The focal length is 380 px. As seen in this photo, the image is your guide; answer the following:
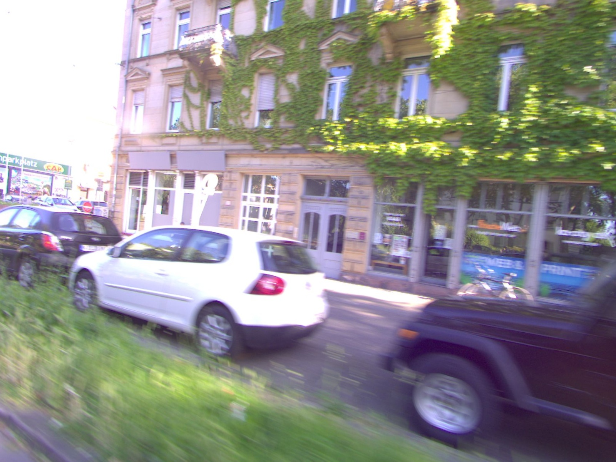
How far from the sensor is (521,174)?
32.2 feet

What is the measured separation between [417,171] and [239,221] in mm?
7293

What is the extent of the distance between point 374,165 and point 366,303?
14.9 feet

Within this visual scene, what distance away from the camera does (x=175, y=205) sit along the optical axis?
16.9 m

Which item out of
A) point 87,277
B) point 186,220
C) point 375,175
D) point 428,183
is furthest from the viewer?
point 186,220

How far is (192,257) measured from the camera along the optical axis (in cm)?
481

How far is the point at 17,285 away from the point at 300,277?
5.50 metres

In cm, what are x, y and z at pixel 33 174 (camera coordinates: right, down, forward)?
(-2810, -557, 3920)

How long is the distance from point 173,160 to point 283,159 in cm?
593

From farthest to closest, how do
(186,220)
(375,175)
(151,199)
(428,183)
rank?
1. (151,199)
2. (186,220)
3. (375,175)
4. (428,183)

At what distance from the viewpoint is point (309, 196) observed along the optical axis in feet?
46.7

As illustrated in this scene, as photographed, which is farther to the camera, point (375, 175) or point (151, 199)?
point (151, 199)

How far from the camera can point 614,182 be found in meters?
8.90

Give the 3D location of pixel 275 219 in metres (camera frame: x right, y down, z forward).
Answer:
(-1.20, -0.41, 14.23)

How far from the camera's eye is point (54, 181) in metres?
41.0

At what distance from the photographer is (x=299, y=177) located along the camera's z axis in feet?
44.8

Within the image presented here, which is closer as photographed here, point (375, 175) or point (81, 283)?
point (81, 283)

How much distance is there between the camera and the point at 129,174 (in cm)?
1892

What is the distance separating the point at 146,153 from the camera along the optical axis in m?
17.7

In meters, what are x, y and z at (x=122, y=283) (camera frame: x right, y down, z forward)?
(-2.47, 0.68, 5.06)

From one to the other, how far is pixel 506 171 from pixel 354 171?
446 cm

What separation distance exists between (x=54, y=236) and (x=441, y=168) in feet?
30.9

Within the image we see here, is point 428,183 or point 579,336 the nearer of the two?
point 579,336
